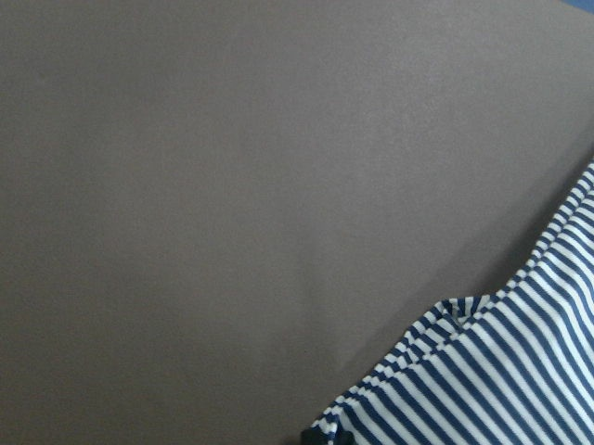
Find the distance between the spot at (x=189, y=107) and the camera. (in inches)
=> 7
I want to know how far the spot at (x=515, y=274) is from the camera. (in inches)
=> 8
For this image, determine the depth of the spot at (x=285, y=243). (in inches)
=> 7
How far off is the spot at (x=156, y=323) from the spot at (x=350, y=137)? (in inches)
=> 5
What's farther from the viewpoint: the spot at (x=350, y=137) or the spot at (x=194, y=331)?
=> spot at (x=350, y=137)
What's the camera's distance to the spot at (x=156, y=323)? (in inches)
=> 7
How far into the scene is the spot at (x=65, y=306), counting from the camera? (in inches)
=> 6
